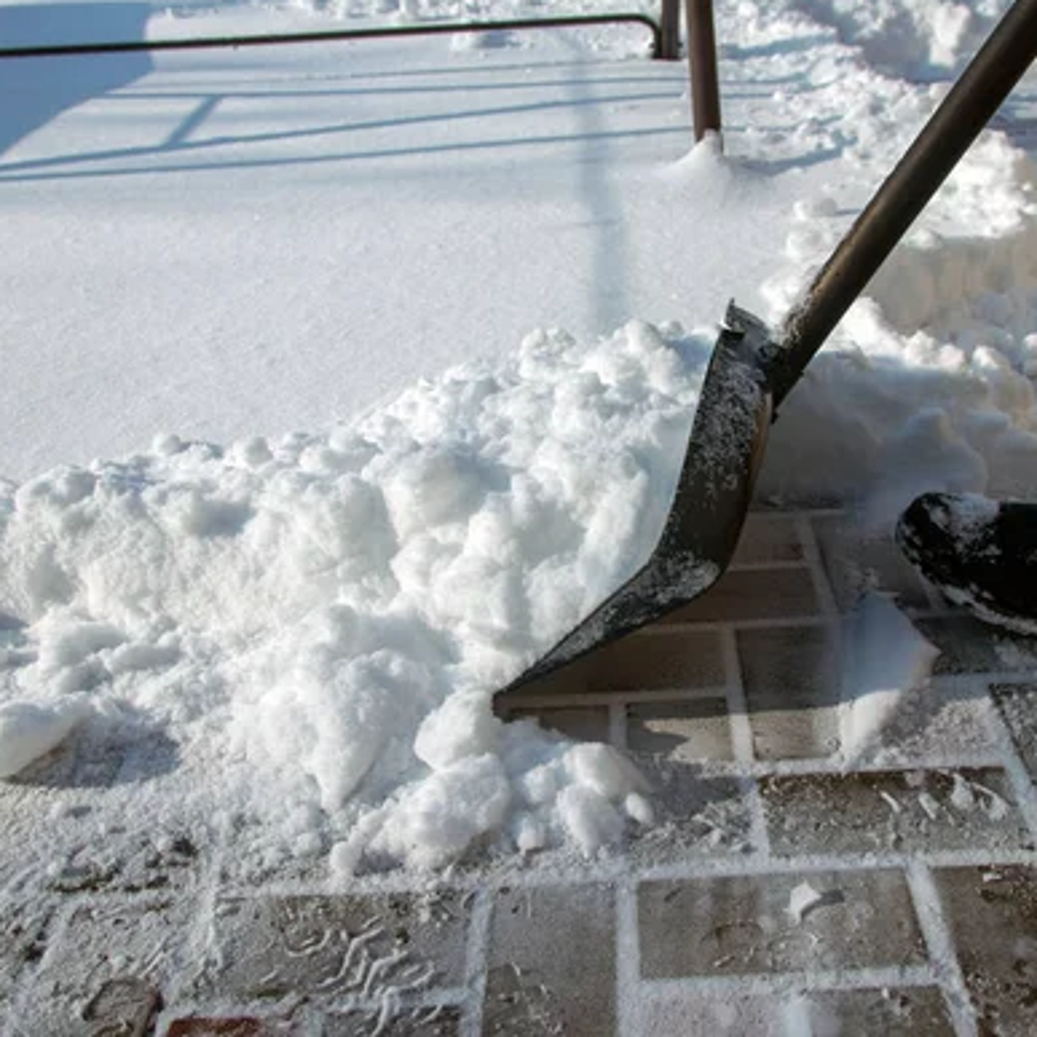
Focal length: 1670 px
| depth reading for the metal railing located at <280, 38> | 265 cm. |
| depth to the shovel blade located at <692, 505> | 121 cm. |
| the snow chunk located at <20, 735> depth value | 116 cm. |
